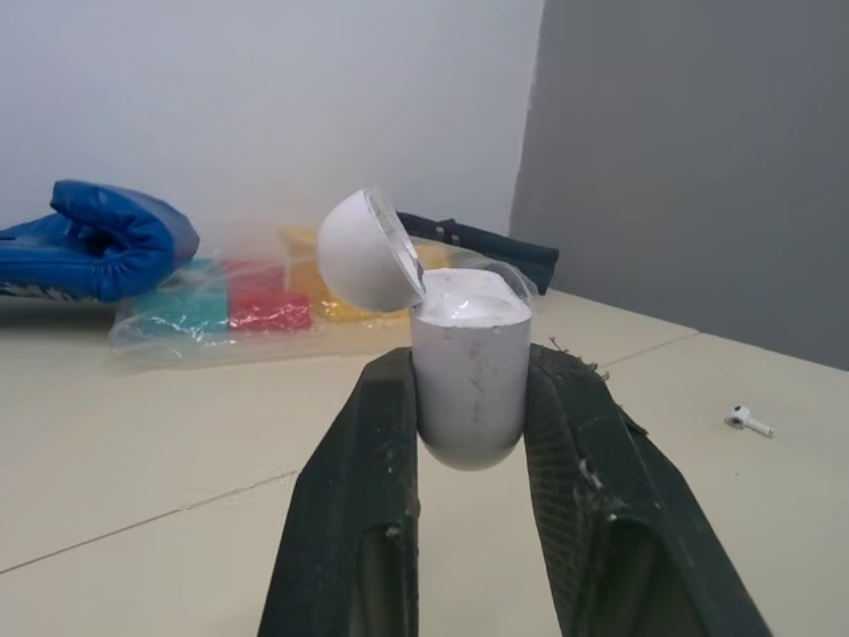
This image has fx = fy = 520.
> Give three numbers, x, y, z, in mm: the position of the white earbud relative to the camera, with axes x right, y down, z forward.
(220, 69, 360)
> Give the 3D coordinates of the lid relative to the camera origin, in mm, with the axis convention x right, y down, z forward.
(-9, -8, 80)
